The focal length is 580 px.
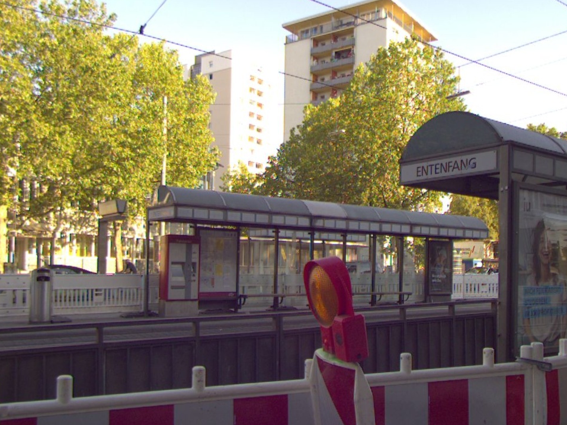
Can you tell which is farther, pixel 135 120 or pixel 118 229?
pixel 118 229

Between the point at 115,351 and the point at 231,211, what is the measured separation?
5.66 metres

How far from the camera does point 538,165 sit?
6.79 metres

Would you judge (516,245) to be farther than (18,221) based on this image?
No

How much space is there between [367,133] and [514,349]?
37.1 m

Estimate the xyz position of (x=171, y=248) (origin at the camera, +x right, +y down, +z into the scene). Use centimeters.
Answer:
(-274, 85, 1438)

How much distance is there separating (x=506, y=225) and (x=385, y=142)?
123 feet

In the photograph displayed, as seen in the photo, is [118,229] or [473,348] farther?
[118,229]

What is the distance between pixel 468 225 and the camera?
773 inches

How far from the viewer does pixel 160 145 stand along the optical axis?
3791 cm

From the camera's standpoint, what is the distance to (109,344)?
388 inches

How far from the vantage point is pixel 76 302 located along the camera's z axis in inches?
542

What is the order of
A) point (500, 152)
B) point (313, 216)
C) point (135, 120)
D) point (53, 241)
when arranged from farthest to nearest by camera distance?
point (53, 241) → point (135, 120) → point (313, 216) → point (500, 152)

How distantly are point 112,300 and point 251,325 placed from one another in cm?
370

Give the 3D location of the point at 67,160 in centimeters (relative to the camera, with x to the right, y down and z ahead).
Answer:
(-1278, -296, 3501)

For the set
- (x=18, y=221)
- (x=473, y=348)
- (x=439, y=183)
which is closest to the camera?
(x=473, y=348)

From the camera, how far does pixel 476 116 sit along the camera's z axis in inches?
268

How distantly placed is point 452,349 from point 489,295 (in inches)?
32.3

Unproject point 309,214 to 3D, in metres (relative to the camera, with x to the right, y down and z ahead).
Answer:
(0.71, 0.07, 15.59)

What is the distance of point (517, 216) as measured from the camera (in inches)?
256

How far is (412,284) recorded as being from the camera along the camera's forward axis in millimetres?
20800

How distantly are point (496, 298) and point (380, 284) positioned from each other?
13610mm

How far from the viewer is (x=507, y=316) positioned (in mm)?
6305
